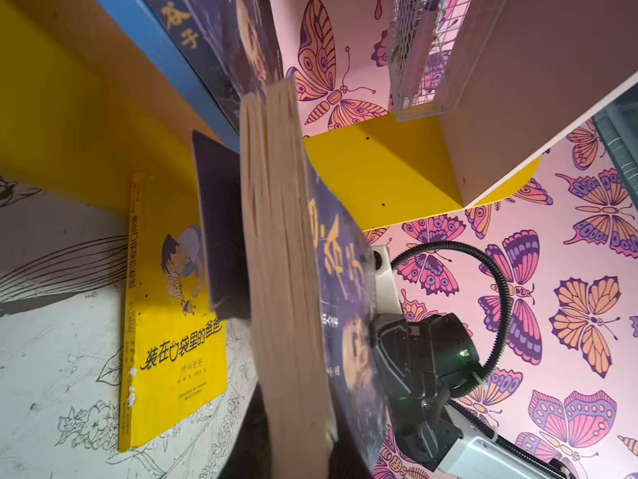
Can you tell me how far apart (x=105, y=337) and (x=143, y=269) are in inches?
2.19

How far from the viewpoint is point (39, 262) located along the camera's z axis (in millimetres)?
158

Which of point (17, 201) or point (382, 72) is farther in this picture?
point (382, 72)

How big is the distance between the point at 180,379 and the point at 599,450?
0.92 meters

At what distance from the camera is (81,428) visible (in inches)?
6.59

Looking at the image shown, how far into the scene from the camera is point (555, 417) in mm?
695

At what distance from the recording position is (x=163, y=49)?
9.9 centimetres

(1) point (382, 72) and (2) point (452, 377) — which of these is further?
(1) point (382, 72)

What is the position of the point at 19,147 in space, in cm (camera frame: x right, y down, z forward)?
(-18.7, -5.3, 14.9)

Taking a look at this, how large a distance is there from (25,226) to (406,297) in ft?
2.60

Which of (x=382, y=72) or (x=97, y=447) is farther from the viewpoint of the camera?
(x=382, y=72)

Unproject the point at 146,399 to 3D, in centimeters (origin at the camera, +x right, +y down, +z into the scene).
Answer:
(-14.0, 12.1, 20.8)

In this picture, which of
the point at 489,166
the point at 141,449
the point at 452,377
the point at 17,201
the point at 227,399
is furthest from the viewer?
the point at 489,166

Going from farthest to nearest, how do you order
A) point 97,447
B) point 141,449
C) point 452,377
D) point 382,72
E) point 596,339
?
point 596,339 → point 382,72 → point 452,377 → point 141,449 → point 97,447

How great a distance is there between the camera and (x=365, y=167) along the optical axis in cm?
52.0

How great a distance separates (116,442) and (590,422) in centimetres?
94.5

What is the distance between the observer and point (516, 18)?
277 millimetres

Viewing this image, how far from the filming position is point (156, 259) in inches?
9.45

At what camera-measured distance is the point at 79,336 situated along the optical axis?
0.18m

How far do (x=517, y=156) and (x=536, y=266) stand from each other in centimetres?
59.0

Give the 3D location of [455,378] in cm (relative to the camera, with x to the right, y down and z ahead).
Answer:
(15.5, 15.0, 32.9)

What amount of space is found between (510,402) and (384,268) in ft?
2.18

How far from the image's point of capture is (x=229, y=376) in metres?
0.37
